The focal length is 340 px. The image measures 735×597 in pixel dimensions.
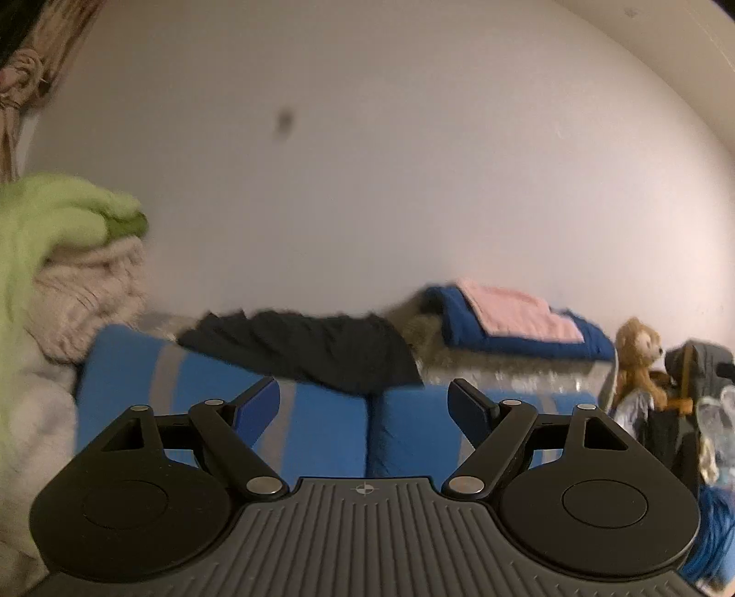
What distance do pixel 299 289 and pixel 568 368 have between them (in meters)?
0.685

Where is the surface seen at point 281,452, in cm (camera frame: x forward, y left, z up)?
(50.5, 13.6, -23.8)

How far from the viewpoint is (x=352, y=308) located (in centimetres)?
83.9

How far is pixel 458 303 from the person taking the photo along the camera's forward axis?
0.669 metres

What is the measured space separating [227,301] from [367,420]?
0.457m

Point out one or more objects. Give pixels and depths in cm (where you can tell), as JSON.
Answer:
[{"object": "black garment", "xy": [312, 348], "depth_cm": 61.3}, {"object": "beige fluffy blanket", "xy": [87, 294], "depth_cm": 45.5}, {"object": "lime green blanket", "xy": [50, 215]}]

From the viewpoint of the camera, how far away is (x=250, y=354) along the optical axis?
556 mm

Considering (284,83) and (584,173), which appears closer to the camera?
(284,83)

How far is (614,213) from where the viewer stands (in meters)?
0.847

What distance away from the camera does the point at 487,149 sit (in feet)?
2.628

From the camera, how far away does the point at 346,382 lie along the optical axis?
1.926 ft

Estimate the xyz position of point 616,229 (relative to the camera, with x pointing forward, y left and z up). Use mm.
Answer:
(856, -808, 244)

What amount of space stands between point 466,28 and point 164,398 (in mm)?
1158

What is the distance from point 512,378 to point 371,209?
51.6cm

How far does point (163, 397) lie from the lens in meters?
0.463

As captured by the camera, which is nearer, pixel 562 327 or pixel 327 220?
pixel 562 327

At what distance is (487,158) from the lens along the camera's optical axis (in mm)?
807

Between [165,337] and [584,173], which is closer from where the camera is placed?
[165,337]
